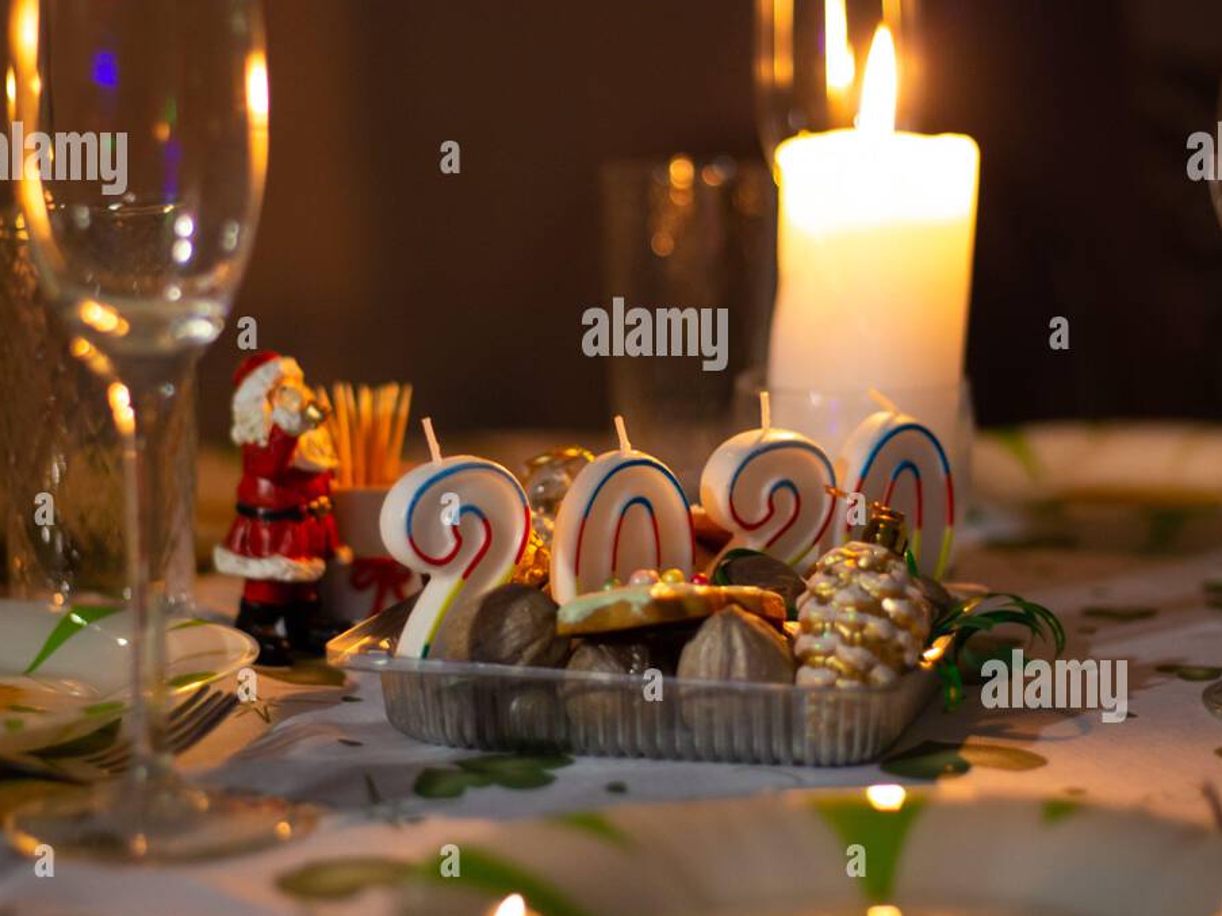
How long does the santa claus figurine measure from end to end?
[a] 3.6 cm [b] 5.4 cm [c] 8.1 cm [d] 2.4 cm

c

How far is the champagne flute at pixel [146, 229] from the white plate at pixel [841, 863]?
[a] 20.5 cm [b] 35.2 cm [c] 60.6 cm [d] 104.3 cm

a

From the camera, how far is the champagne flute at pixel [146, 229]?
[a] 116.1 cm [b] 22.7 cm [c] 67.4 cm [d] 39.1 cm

c

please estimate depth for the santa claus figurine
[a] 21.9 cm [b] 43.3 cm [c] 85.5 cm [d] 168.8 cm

c

